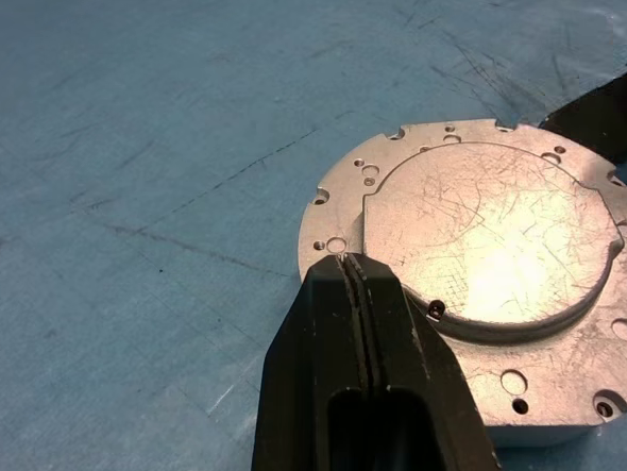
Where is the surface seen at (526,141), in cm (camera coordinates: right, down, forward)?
(6.4, -2.8, 12.6)

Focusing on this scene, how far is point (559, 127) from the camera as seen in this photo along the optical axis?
15.2 centimetres

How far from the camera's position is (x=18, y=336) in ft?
0.435

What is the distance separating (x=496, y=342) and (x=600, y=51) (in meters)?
0.212

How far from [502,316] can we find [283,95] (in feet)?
0.514

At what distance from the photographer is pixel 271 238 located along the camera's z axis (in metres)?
0.152

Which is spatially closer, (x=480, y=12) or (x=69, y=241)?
(x=69, y=241)

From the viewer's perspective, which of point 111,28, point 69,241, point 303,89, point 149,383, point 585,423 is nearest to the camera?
point 585,423

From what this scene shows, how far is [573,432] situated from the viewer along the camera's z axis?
0.087 m

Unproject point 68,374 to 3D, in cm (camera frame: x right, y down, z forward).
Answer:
(-7.3, 4.2, 12.4)

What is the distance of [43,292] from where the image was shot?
143mm

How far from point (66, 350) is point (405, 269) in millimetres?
106

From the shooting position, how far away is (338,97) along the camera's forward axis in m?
0.207

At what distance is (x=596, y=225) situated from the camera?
10.5 centimetres

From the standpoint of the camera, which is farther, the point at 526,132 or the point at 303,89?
the point at 303,89

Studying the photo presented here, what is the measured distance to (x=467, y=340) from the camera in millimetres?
94

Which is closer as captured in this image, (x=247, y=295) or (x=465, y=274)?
(x=465, y=274)

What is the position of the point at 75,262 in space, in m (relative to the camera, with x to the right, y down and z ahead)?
(-0.086, 0.010, 0.150)

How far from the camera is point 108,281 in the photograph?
5.69 inches

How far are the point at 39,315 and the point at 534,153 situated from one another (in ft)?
0.534

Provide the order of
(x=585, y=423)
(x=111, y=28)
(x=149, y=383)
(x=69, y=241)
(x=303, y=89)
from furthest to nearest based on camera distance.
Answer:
(x=111, y=28) → (x=303, y=89) → (x=69, y=241) → (x=149, y=383) → (x=585, y=423)

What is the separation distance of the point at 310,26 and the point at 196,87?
0.086 m

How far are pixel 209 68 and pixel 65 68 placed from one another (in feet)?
0.280
